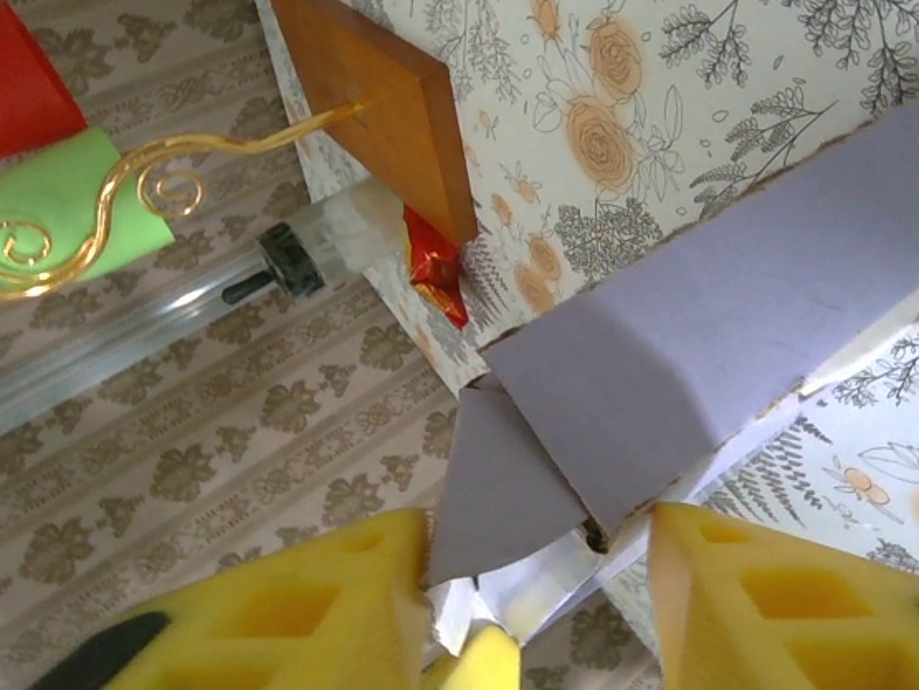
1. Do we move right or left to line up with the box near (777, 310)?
Compared with the jaws, the box near (777, 310) is off to the right.
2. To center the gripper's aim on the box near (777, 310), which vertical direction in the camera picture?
To be aimed dead at the box near (777, 310), I should move in my camera view up.
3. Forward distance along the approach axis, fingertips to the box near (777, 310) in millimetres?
The fingertips would draw level with the box near (777, 310) after a forward move of 22 mm.
